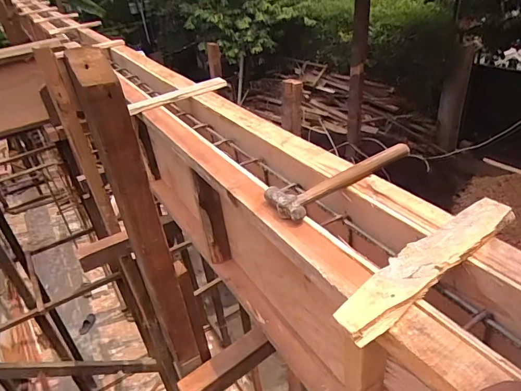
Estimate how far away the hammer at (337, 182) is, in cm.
74.9
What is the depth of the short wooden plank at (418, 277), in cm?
55.5
